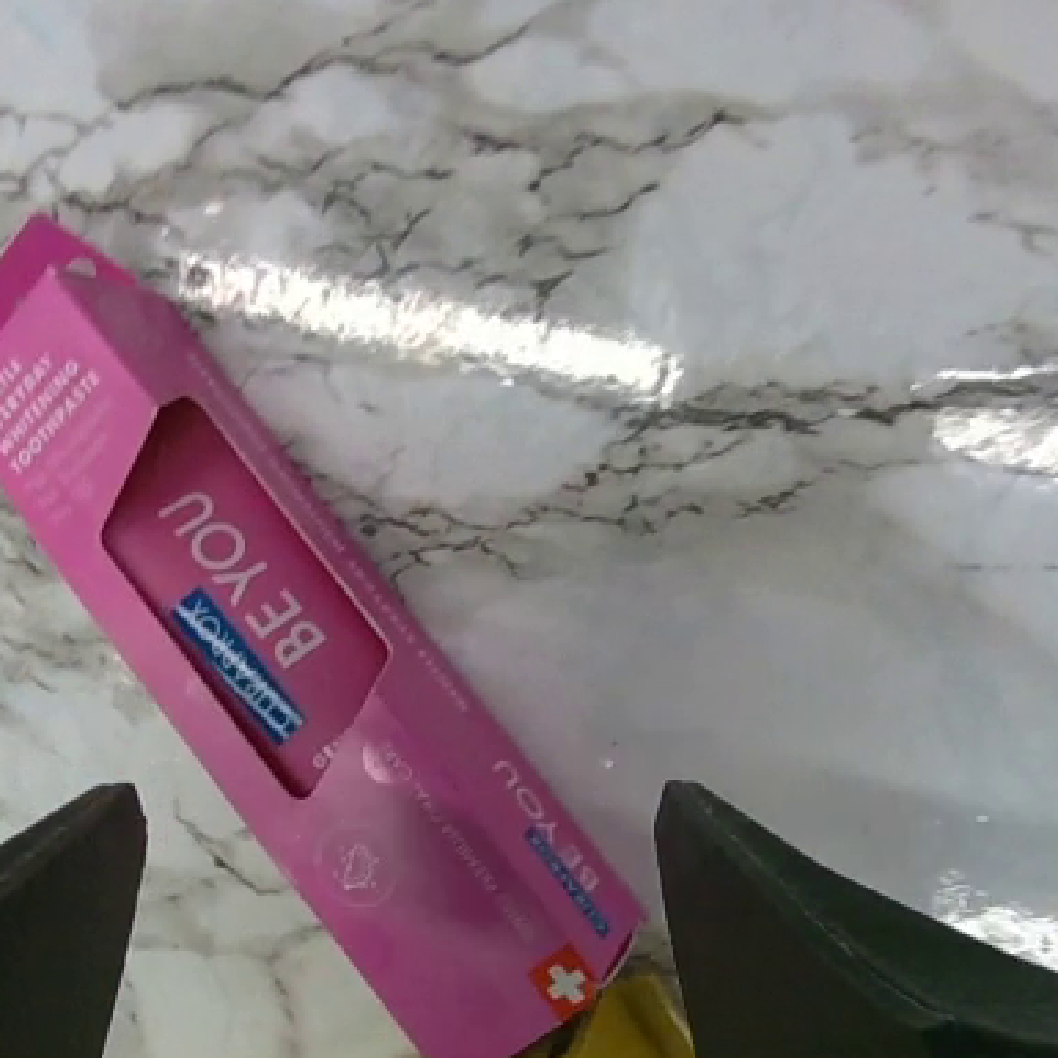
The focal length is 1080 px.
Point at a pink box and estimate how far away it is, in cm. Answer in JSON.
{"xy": [460, 886], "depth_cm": 17.9}
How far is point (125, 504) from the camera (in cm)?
19.8
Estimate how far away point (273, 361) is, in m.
0.214
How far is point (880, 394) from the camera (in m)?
0.177
